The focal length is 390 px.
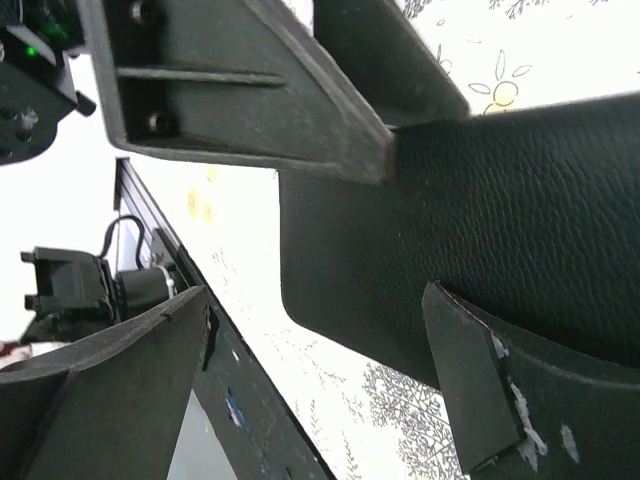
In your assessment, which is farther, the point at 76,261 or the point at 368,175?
the point at 76,261

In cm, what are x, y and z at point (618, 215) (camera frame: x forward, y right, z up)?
(10.4, 8.0, 0.8)

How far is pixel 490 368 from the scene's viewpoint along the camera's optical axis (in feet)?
0.30

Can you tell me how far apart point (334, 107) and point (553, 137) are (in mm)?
68

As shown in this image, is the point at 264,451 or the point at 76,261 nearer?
the point at 264,451

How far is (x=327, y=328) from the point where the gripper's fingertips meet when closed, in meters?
0.07

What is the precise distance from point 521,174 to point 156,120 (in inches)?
4.61

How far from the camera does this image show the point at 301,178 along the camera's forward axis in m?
0.21

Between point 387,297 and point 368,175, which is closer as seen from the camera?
point 368,175

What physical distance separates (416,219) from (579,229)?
5.7 cm

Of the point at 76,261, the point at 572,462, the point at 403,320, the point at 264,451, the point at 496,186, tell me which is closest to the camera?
the point at 572,462

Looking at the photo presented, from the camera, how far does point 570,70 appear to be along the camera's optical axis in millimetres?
130

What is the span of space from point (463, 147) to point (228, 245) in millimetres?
244

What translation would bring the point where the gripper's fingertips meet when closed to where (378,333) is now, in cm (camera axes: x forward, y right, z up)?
(3.1, 2.8, -2.2)

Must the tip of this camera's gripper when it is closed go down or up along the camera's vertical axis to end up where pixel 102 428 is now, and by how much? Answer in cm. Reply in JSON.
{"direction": "down", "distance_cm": 1.8}

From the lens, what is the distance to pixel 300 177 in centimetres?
21.4

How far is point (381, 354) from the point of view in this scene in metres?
0.18

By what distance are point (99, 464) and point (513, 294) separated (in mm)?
122

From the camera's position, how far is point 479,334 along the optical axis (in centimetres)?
9.9

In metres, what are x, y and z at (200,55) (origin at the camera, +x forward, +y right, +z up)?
(0.114, -0.035, 0.055)

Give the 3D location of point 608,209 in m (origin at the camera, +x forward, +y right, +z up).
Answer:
(0.106, 0.078, 0.010)

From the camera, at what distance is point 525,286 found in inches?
4.89

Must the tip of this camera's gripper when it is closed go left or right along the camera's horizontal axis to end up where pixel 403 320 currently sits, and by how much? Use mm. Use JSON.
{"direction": "right", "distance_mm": 37}

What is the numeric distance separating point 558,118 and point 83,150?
662 mm

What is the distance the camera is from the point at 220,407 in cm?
37.8

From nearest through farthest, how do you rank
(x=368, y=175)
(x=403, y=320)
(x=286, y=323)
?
1. (x=368, y=175)
2. (x=403, y=320)
3. (x=286, y=323)

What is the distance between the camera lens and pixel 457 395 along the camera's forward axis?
115 mm
